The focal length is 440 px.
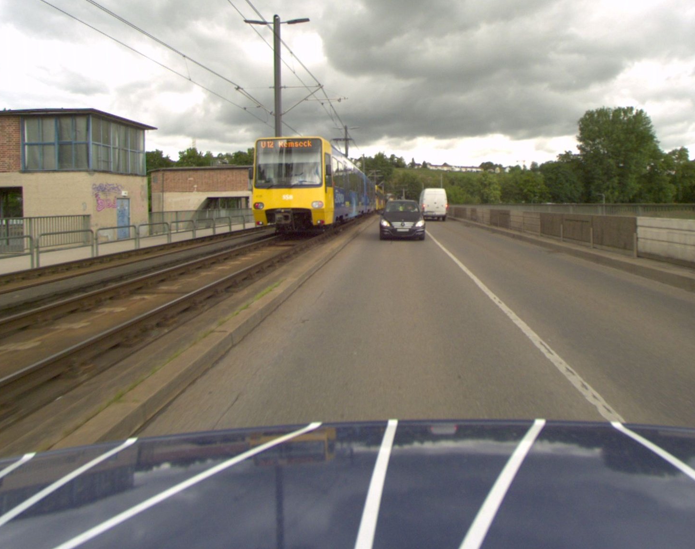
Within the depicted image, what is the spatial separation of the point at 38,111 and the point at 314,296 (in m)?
16.6

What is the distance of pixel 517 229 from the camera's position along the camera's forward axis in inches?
710

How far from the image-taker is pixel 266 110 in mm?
18856

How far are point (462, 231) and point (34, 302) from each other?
748 inches

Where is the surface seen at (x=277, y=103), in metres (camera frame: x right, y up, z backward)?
(-3.02, 7.57, -18.75)

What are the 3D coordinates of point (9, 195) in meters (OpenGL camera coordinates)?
(-15.72, 3.90, -22.02)

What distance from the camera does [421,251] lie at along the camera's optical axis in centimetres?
1408

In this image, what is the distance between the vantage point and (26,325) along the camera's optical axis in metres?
5.81

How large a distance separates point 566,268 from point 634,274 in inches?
72.0

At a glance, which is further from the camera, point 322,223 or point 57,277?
point 322,223

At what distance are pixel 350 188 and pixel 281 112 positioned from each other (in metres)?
4.86

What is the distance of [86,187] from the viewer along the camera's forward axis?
18348 mm

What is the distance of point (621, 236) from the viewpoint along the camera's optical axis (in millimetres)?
9472

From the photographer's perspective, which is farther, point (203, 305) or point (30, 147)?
point (30, 147)

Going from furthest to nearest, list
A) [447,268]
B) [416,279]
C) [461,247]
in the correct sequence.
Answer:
[461,247]
[447,268]
[416,279]

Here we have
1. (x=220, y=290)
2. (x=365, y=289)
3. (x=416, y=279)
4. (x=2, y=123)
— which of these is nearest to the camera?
(x=220, y=290)

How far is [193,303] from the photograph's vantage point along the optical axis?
725 centimetres

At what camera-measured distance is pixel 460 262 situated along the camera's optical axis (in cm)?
1128

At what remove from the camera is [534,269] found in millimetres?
10126

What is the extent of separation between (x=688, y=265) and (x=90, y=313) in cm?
966

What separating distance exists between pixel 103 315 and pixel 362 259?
6938mm

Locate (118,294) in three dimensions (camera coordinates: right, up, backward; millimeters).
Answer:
(-3468, -251, -7296)

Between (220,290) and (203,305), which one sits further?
(220,290)
